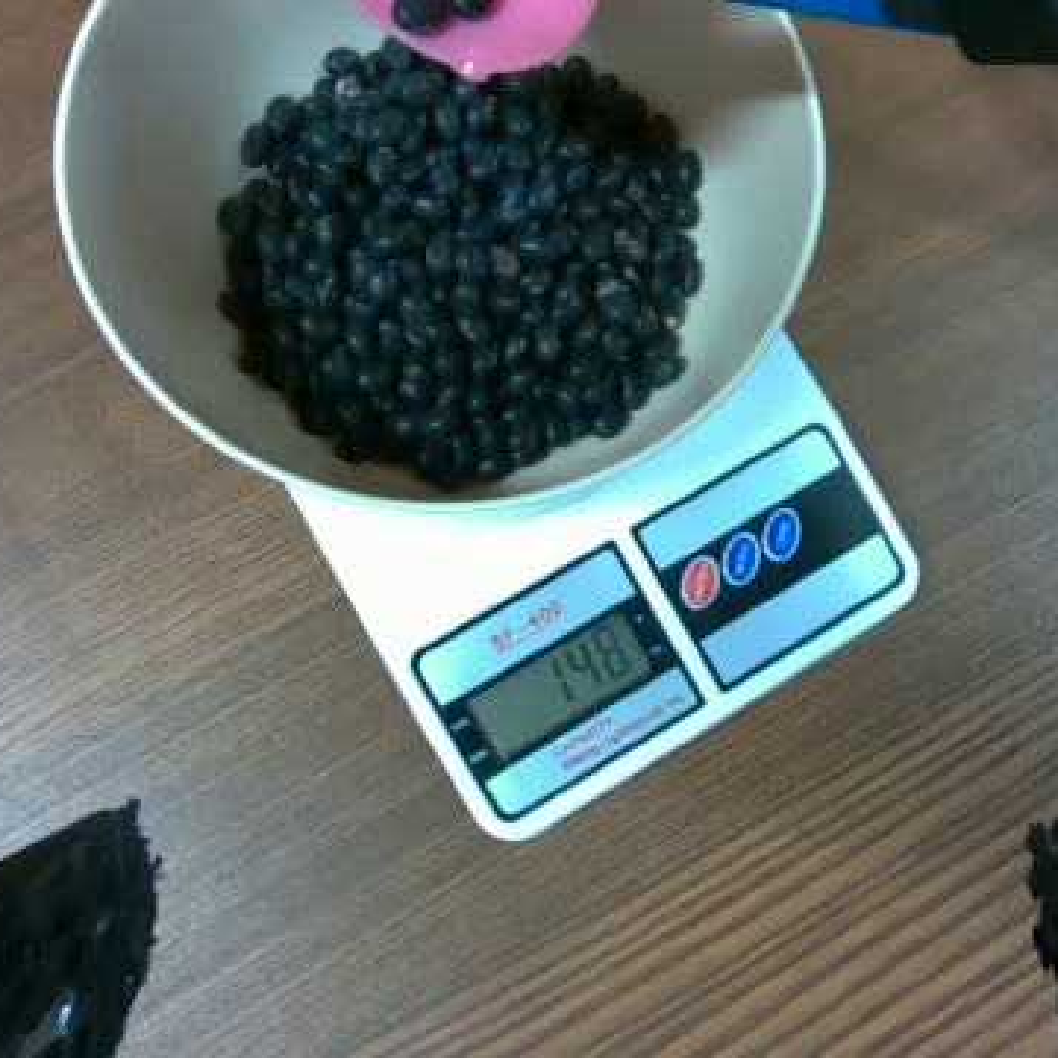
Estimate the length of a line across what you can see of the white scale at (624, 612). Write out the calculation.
Actual size ≈ 15.1 cm
Edges: (396, 676), (841, 426)
Apparent size = √((841 - 396)² + (676 - 426)²) = 510 px
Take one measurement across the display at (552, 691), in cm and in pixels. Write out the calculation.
Actual size ≈ 4.9 cm
Edges: (486, 731), (635, 642)
Apparent size = √((635 - 486)² + (731 - 642)²) = 174 px
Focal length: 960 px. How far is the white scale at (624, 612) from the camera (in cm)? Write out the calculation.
Distance = focal length × actual size / apparent size = 960 × 15.1 / 510 = 28.4 cm
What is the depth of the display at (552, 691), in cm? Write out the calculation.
Distance = focal length × actual size / apparent size = 960 × 4.9 / 174 = 27.0 cm
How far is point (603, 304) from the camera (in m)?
0.255
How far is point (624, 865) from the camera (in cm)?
28.6
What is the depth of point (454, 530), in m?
0.274
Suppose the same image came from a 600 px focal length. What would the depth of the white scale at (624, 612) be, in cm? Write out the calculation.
Distance = focal length × actual size / apparent size = 600 × 15.1 / 510 = 17.8 cm
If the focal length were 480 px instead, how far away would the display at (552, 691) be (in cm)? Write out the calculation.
Distance = focal length × actual size / apparent size = 480 × 4.9 / 174 = 13.5 cm
